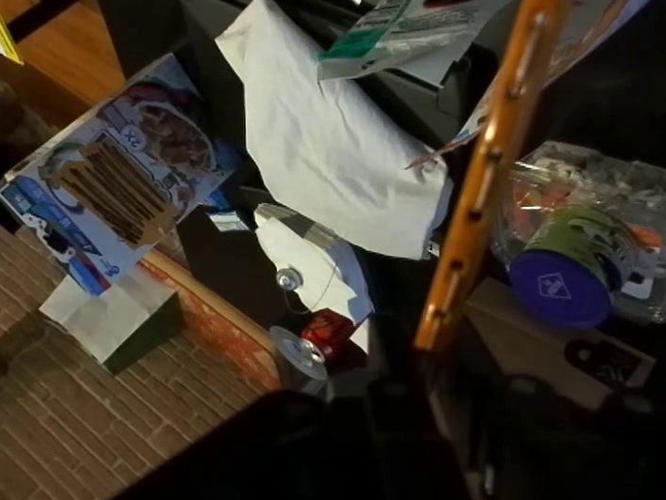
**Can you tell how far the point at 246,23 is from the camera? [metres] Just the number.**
0.75

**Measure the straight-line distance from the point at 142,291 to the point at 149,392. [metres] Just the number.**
0.49

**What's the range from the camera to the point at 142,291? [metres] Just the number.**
3.05

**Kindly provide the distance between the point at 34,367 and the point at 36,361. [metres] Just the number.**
0.03

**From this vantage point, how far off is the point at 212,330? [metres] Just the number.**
3.07

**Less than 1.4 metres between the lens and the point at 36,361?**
no

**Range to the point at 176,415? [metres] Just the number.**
3.11

